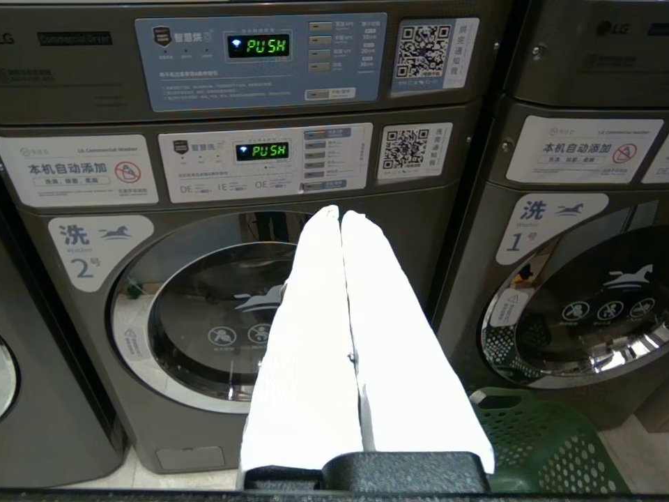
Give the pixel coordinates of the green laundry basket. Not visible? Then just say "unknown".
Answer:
column 549, row 446
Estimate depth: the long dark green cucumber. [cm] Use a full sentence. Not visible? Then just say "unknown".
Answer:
unknown
